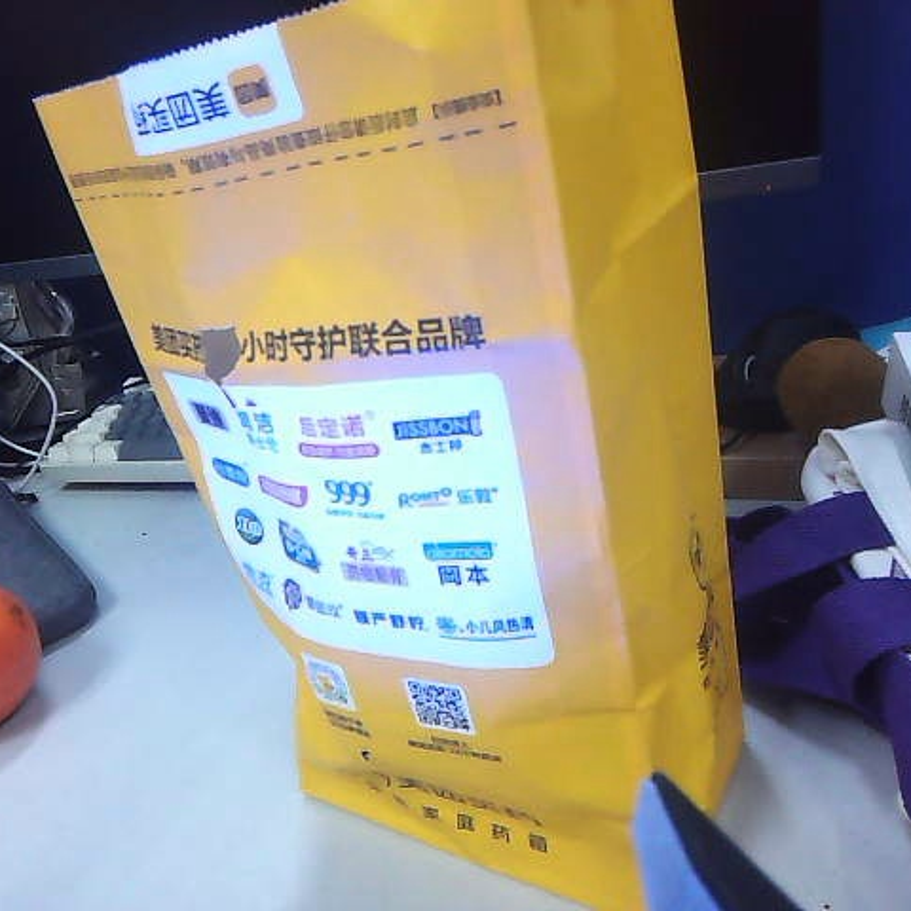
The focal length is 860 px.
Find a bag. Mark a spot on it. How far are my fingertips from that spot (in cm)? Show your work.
Where the fingertips would meet: pixel (307, 788), depth ≈ 9.6 cm
Bag: pixel (391, 228), depth ≈ 18.7 cm
Forward = object depth - fingertip depth = 18.7 - 9.6 = 9.1 cm
Right of the fingertips ≈ 1.0 cm
Down from the fingertips ≈ -8.6 cm
Straight-line distance = √(forward² + right² + down²) = √(9.1² + 1.0² + (-8.6)²) = 12.6 cm
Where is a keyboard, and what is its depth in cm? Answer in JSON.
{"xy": [122, 445], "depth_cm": 68.7}
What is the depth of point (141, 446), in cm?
67.5
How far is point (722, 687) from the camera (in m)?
0.287
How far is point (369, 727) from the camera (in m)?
0.277
